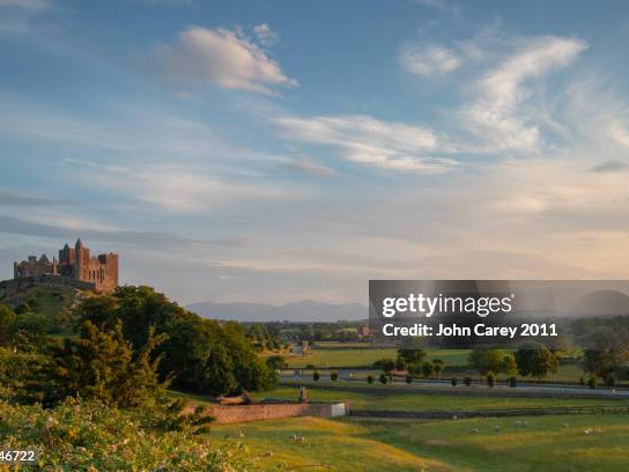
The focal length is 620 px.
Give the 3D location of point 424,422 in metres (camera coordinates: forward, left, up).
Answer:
(49.45, -8.84, -14.96)

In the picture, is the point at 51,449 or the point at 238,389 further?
the point at 238,389

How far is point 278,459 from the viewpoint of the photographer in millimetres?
26618

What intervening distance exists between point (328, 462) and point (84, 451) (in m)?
22.6

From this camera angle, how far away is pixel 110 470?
7984mm

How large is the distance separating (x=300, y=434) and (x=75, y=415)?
29.0m

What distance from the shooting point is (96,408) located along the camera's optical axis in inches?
637

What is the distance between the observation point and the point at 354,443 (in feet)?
117

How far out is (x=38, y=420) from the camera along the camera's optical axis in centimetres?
1120

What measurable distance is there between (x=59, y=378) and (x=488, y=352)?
64323 mm

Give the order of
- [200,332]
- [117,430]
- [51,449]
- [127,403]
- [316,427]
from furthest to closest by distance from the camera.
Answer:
[200,332] → [316,427] → [127,403] → [117,430] → [51,449]

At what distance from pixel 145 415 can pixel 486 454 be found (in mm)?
23444

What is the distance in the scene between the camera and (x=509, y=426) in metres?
43.2

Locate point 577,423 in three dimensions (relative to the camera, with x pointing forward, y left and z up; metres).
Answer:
(43.34, -18.39, -13.14)

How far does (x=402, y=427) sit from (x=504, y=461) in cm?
1346

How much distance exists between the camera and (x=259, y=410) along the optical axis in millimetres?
47845

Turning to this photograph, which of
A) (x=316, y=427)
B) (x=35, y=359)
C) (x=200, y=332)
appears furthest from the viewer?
(x=200, y=332)

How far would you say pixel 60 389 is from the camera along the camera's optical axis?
21.5m

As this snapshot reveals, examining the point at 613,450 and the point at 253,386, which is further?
the point at 253,386

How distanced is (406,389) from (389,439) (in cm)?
2613

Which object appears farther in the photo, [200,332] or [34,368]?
[200,332]

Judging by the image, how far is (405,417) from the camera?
53.1 m

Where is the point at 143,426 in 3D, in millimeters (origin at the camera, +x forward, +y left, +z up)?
(19124, 5318, -5934)
